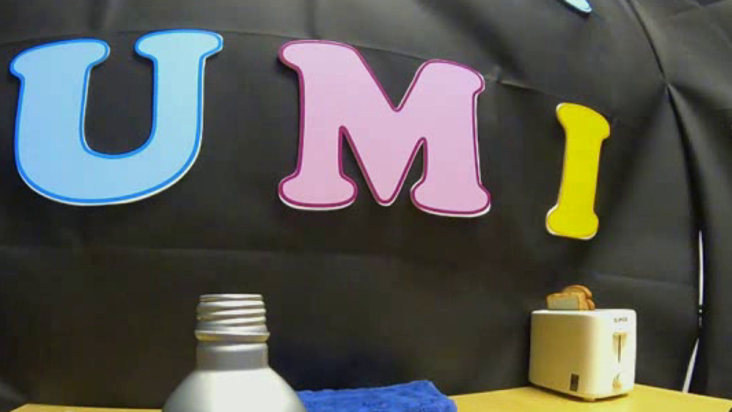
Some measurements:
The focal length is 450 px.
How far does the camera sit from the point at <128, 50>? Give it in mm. about 509 millimetres
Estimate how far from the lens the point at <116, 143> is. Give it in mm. about 485 millimetres
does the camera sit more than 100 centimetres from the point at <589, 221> no
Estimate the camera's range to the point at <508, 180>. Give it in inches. about 27.8 inches
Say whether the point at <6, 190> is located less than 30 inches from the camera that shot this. yes
